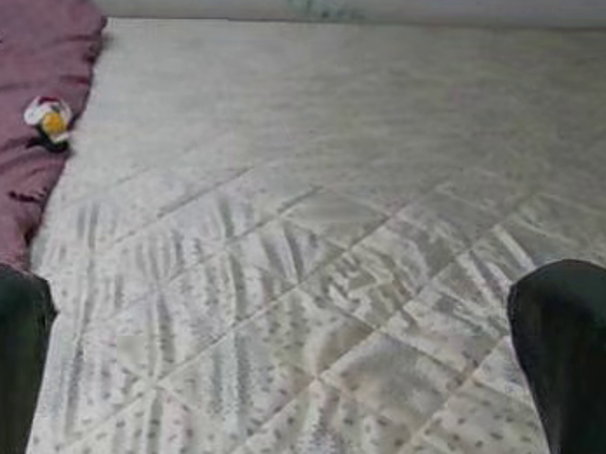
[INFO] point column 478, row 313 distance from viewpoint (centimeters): 71
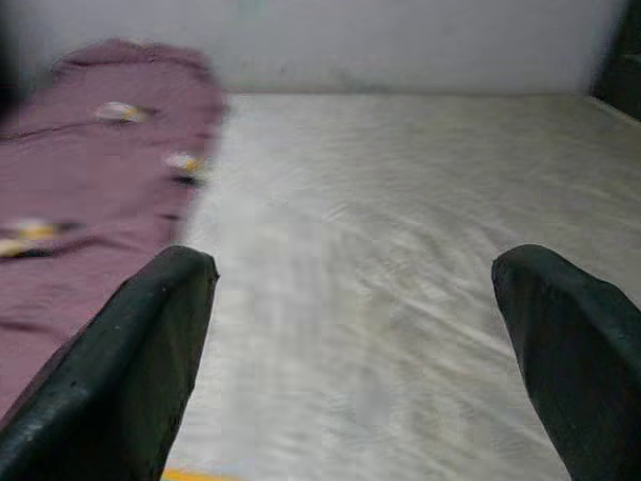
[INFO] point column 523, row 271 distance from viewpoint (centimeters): 9
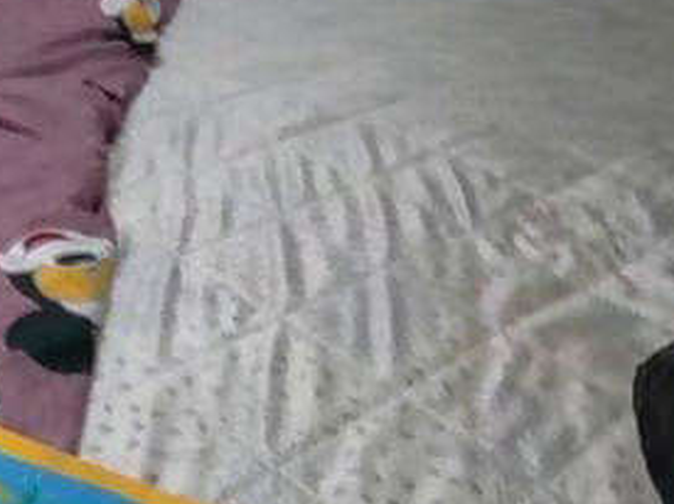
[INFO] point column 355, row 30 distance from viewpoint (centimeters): 109
